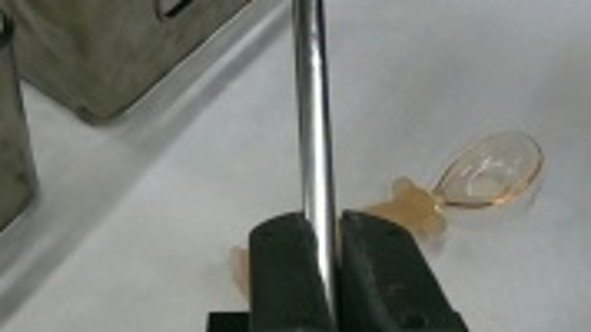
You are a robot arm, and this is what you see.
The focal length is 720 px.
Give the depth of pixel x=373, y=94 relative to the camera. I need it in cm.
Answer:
approximately 31.6cm
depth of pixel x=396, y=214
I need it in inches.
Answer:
approximately 10.5in
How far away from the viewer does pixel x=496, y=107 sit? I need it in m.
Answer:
approximately 0.322m
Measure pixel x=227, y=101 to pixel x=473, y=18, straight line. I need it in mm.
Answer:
approximately 136mm
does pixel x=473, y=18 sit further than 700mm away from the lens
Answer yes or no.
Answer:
no
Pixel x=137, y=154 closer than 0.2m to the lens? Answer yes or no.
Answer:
no
